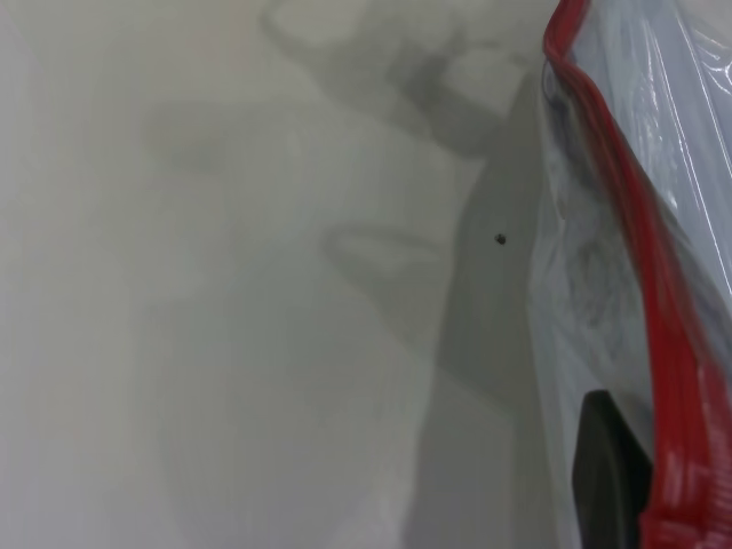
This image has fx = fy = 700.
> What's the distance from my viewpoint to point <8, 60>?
318 millimeters
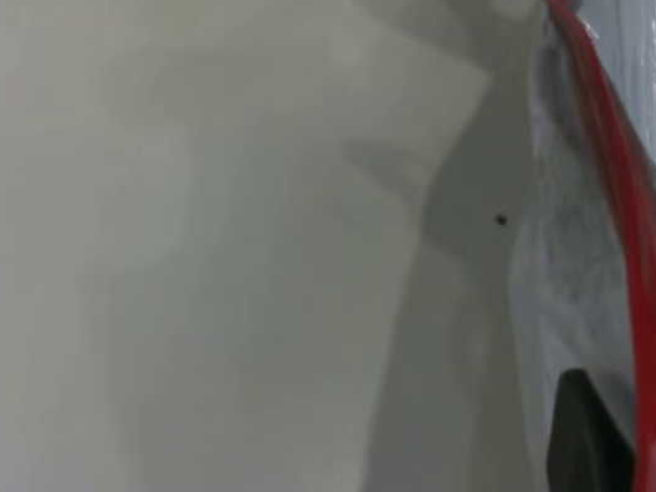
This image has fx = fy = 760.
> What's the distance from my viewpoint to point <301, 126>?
306 millimeters
